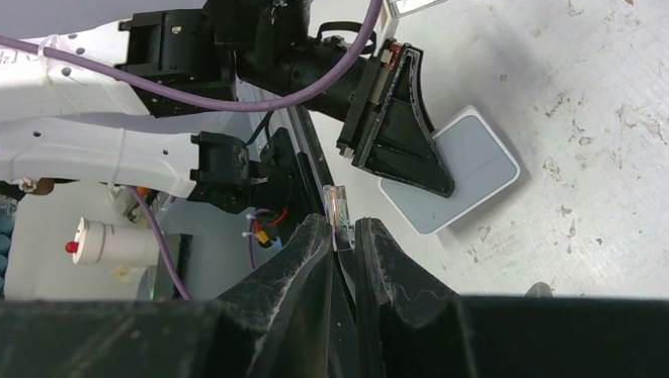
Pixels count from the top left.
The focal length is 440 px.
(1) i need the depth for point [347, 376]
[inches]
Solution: 18.7 in.
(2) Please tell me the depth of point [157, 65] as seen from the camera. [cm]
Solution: 32.1 cm.
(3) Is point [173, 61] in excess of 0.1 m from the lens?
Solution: Yes.
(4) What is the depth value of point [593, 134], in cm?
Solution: 32.3 cm.
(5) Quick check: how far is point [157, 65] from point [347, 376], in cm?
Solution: 35.8 cm.
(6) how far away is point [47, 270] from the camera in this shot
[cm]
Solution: 229.2 cm.
